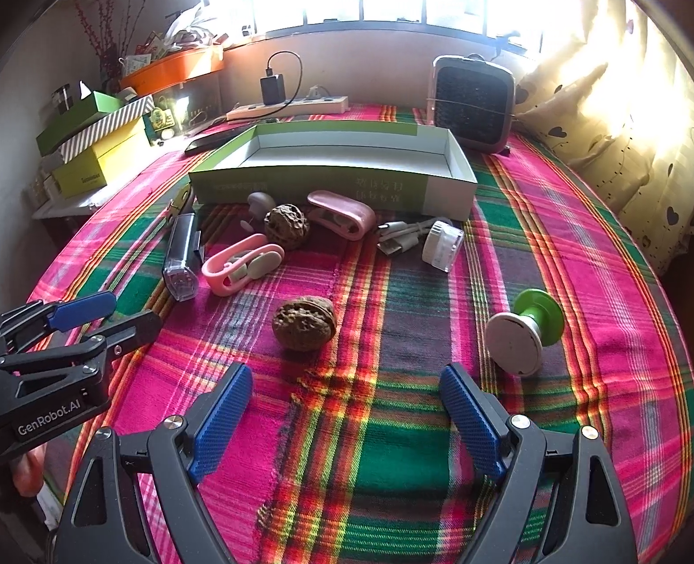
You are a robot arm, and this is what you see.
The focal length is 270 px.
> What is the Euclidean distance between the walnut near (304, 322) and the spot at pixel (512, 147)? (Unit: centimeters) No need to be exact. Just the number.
46
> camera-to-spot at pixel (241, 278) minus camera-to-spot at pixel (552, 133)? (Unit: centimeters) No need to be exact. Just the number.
-26
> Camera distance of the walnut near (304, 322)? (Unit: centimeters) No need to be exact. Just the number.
12
